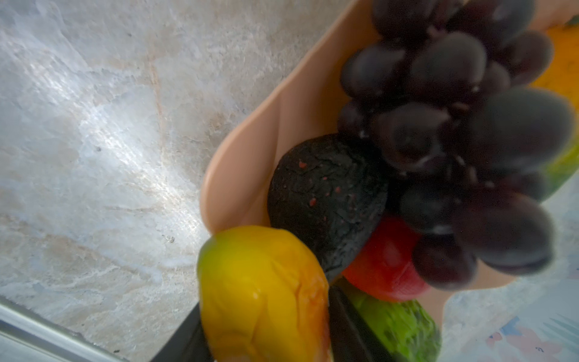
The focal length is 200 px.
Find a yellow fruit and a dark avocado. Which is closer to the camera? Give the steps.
Yellow fruit: pixel (266, 293), depth: about 6.5 cm
Dark avocado: pixel (328, 186), depth: about 9.1 cm
Comparison: 6.5 < 9.1
Answer: yellow fruit
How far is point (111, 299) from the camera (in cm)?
14.8
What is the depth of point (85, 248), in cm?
13.0
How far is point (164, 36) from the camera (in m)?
0.106
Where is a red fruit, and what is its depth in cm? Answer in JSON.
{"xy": [383, 273], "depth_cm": 10.5}
